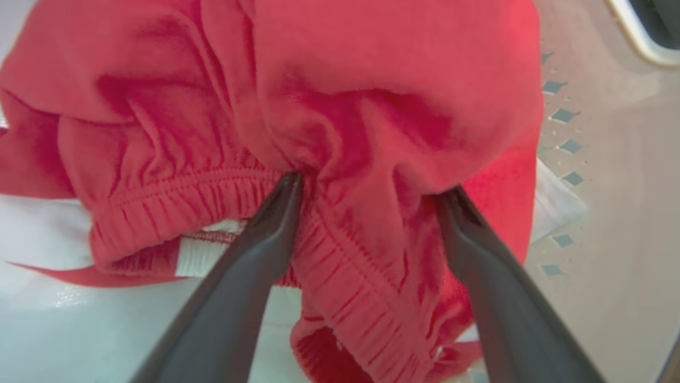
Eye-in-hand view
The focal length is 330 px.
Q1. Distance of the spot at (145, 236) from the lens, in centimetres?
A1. 10

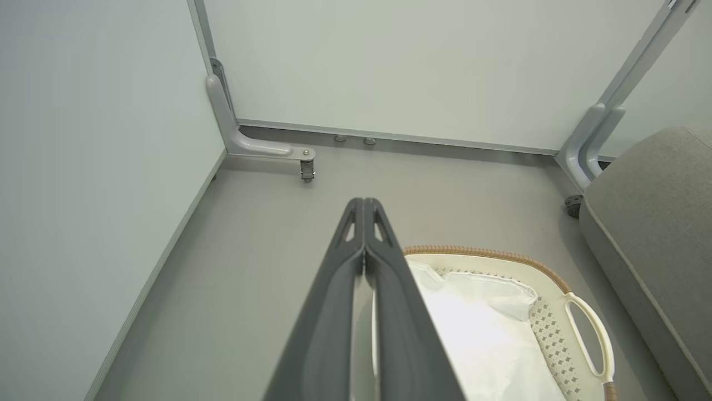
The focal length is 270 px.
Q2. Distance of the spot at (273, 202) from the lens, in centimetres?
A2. 65

